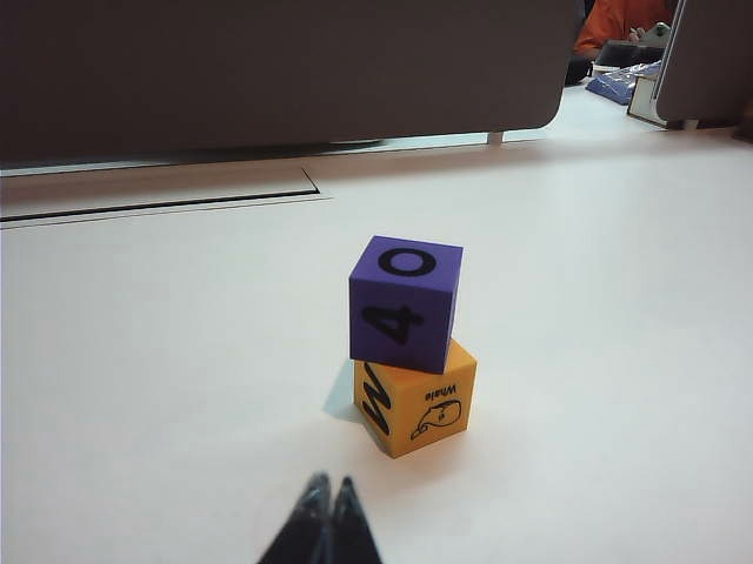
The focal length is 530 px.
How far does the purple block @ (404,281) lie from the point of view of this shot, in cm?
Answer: I'd say 25.8cm.
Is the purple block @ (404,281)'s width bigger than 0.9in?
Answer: yes
